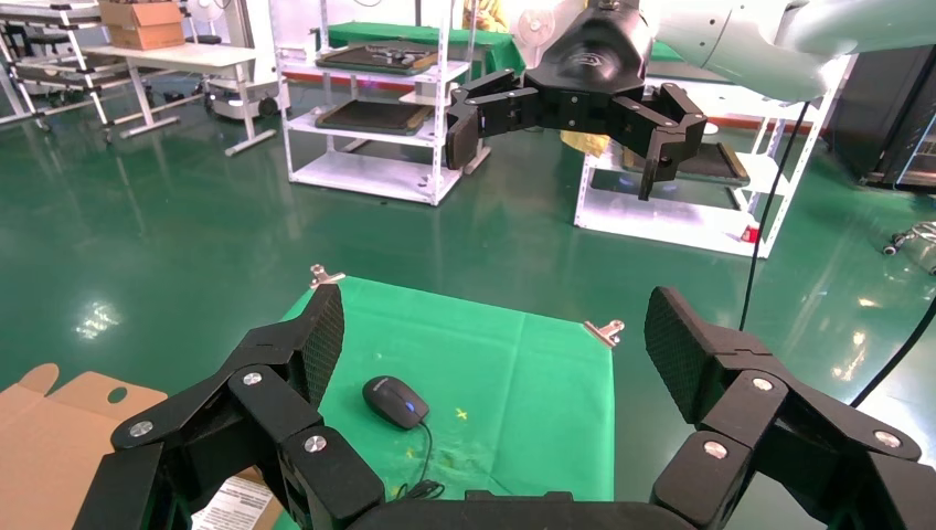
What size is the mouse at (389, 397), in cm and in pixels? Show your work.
Physical size ≈ 9.1 cm
Edges: (370, 381), (419, 422)
Size in the image = √((419 − 370)² + (422 − 381)²) = 64 px
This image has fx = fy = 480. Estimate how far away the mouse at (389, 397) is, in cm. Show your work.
Distance = focal length × physical size ÷ size in the image = 480 × 9.1 ÷ 64 = 68.2 cm
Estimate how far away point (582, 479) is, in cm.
62.9
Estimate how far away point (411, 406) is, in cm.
67.0
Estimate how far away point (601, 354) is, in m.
0.825
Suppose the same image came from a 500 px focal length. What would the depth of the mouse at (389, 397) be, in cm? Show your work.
Distance = focal length × physical size ÷ size in the image = 500 × 9.1 ÷ 64 = 71.1 cm
